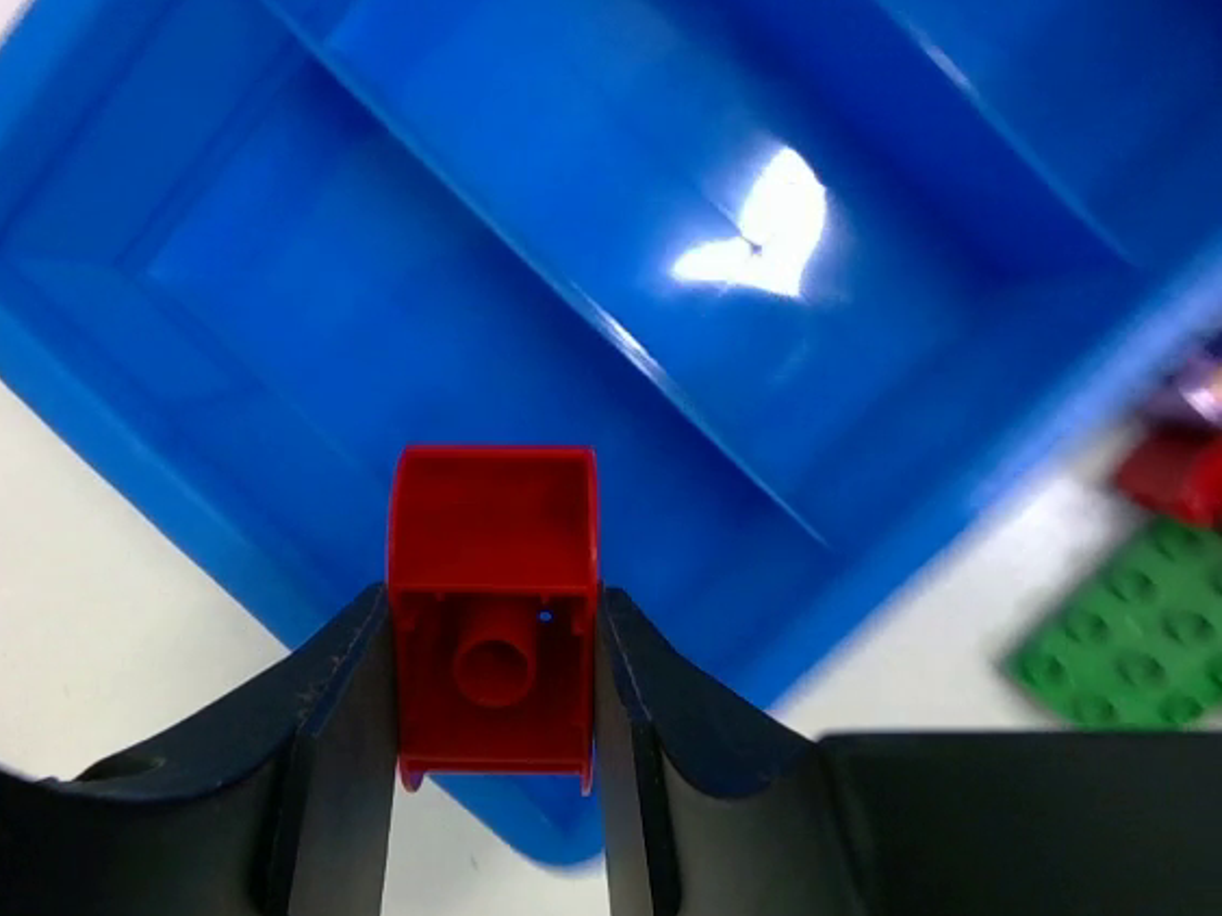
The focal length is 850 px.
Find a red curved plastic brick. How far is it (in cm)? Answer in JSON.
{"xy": [491, 524], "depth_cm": 14.0}
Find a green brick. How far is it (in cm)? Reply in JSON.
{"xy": [1127, 658], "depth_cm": 22.8}
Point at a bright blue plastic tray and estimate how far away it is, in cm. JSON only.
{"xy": [815, 246], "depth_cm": 22.7}
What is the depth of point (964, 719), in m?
0.25
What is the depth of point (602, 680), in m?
0.11
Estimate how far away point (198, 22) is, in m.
0.18
